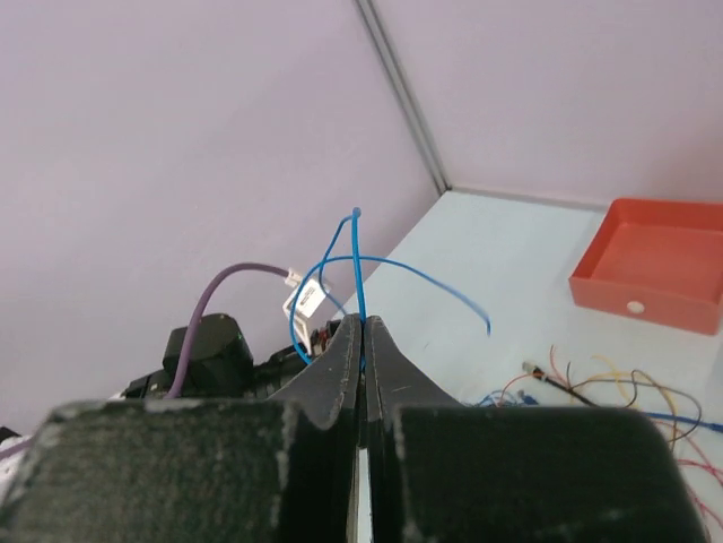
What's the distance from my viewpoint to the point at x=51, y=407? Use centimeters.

68.5 cm.

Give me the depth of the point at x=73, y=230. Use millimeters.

649 mm.

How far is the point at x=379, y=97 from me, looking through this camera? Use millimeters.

939 mm.

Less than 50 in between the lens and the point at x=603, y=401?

Yes.

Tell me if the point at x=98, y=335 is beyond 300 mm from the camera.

Yes.

